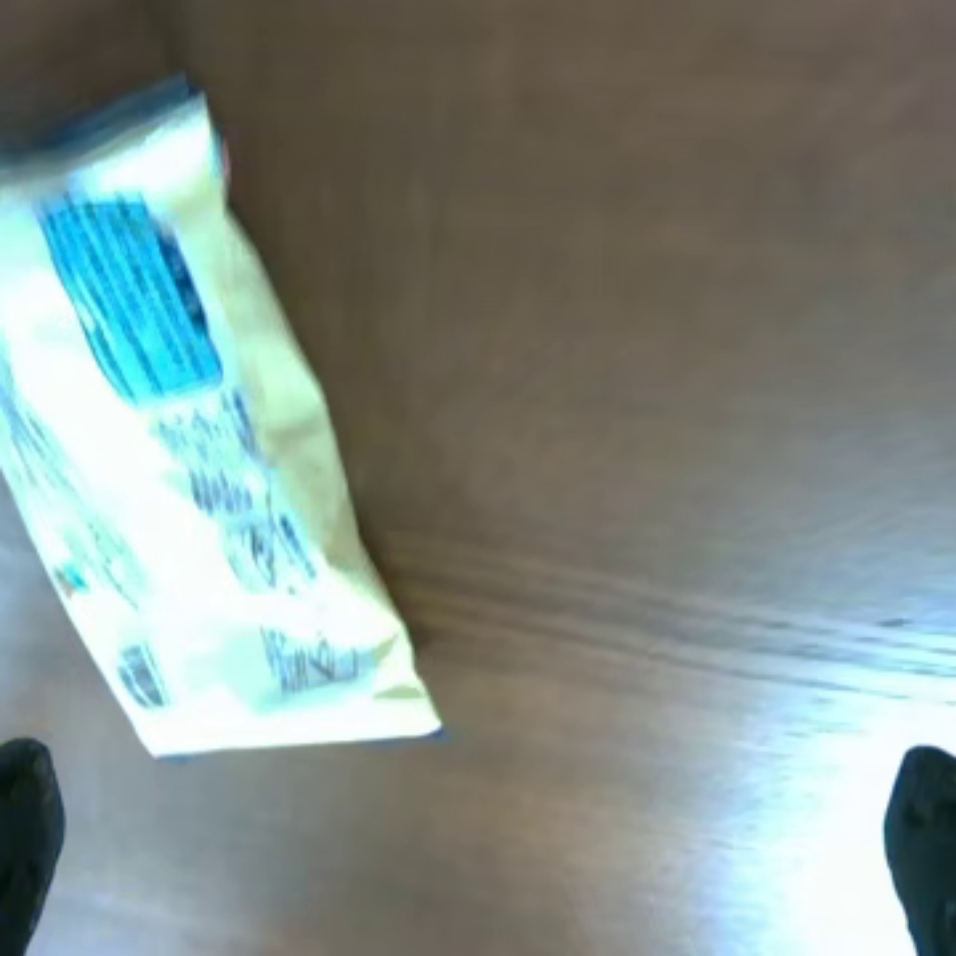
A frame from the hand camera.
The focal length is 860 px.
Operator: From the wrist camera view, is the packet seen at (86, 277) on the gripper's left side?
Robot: Yes
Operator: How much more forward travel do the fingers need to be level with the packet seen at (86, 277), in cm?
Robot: Approximately 17.0 centimeters.
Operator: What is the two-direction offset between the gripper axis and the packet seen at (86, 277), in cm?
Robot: 10.9 centimeters left; 2.1 centimeters up.
